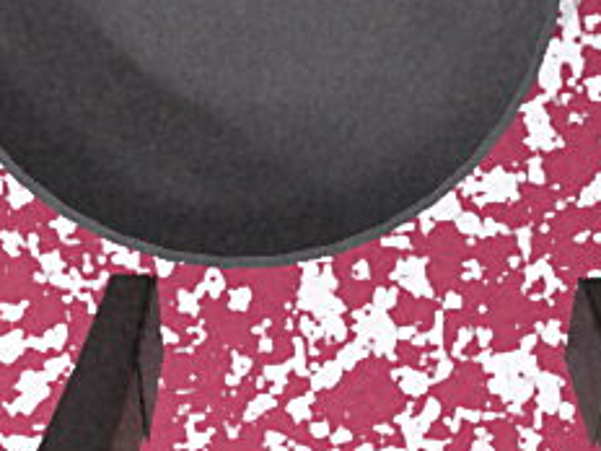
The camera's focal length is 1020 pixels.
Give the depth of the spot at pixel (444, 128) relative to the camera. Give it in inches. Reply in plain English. The depth of the spot at pixel (444, 128) is 10.9 inches.
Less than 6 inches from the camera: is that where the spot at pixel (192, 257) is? Nope
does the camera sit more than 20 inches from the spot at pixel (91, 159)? Nope
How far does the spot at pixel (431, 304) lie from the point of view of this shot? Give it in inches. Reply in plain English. The spot at pixel (431, 304) appears at a camera distance of 12.2 inches.
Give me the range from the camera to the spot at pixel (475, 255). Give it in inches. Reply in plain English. The spot at pixel (475, 255) is at a depth of 12.1 inches.
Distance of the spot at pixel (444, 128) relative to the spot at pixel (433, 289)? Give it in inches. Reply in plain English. As the crow flies, the spot at pixel (433, 289) to the spot at pixel (444, 128) is 2.2 inches.
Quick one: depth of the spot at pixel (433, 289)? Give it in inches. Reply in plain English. The photo places the spot at pixel (433, 289) at a depth of 12.2 inches.
